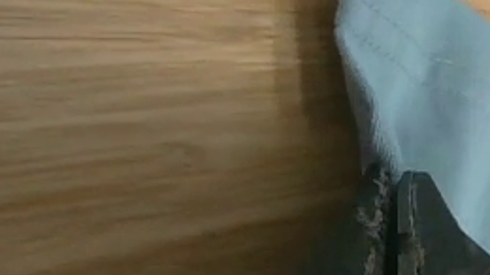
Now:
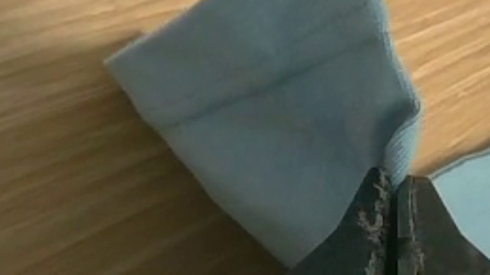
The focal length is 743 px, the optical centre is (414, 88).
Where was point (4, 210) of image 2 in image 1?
out of view
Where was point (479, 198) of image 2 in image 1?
out of view
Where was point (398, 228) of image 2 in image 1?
on the gripper
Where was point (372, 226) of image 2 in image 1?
on the gripper
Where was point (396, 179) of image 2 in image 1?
on the gripper
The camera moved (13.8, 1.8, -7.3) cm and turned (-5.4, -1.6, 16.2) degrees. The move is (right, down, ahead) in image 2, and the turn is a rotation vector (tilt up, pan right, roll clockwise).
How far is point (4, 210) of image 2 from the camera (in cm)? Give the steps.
Match in image 1: out of view, so can't triangulate
Depth by eye ≈ 23.6 cm
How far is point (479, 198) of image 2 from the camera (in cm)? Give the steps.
Match in image 1: out of view, so can't triangulate
Depth by eye ≈ 41.1 cm
